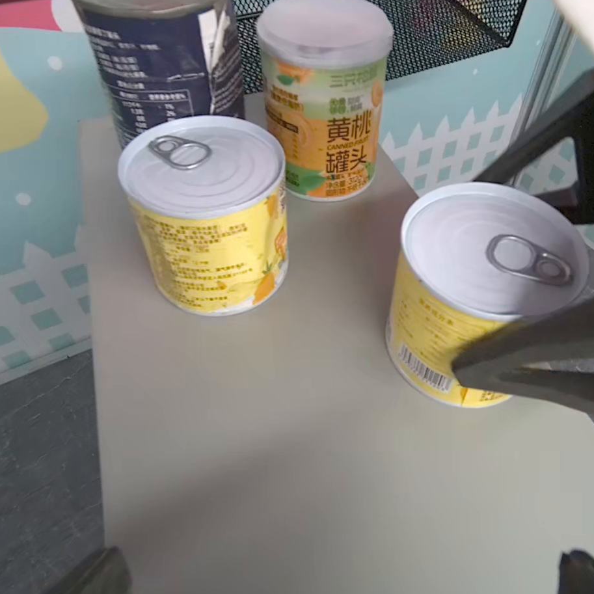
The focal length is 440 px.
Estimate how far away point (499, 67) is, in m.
0.75
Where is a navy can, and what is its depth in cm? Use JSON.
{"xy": [155, 9], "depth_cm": 19.0}
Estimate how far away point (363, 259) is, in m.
0.26
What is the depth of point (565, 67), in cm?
77.9
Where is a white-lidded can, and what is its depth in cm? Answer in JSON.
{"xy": [494, 253], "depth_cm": 17.7}
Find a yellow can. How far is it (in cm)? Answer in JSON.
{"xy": [324, 36], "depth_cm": 22.7}
